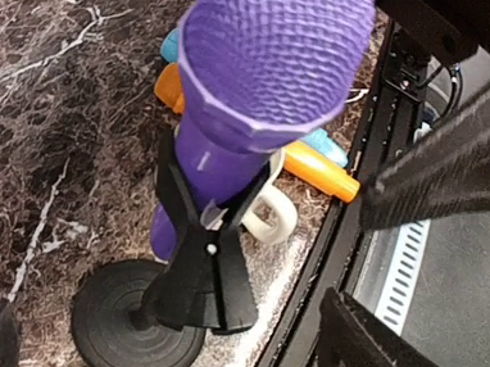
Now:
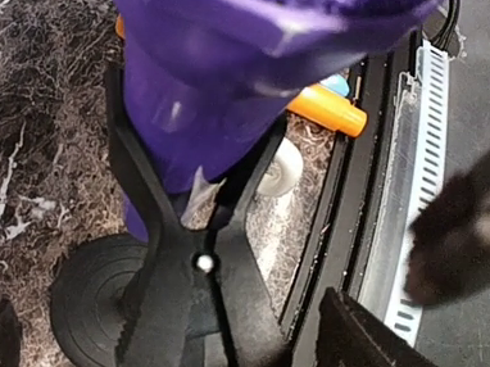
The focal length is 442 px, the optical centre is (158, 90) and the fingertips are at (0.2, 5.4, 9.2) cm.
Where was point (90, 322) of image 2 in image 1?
[105, 328]
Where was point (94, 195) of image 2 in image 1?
[120, 226]
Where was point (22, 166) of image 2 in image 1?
[63, 194]
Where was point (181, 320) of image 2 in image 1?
[194, 280]
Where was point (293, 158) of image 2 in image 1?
[289, 212]
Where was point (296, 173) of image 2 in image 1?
[291, 226]
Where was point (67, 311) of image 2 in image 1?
[87, 316]
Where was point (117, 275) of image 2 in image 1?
[131, 292]
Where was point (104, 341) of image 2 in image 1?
[115, 345]
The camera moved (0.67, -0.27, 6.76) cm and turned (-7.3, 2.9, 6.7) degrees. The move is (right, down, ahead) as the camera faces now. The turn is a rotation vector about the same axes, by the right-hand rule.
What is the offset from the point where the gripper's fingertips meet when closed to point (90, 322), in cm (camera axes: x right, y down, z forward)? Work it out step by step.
Same point in image 1: (105, 328)
Lens distortion: too large to triangulate
Depth by eye ≈ 26.4 cm
Right of the camera ≈ -4.6 cm
Down from the camera ≈ 15.4 cm
Offset = (right, down, depth) − fingertips = (-4.6, 15.4, 26.4) − (0.2, 5.4, 9.2) = (-4.8, 10.0, 17.2) cm
Would the fingertips close on that exact spot? no
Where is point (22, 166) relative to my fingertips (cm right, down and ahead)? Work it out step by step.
Same point in image 1: (63, 194)
Lens distortion: too large to triangulate
Depth by eye ≈ 32.2 cm
Right of the camera ≈ -10.4 cm
Down from the camera ≈ 5.7 cm
Offset = (right, down, depth) − fingertips = (-10.4, 5.7, 32.2) − (0.2, 5.4, 9.2) = (-10.6, 0.3, 23.0) cm
Would the fingertips close on that exact spot? no
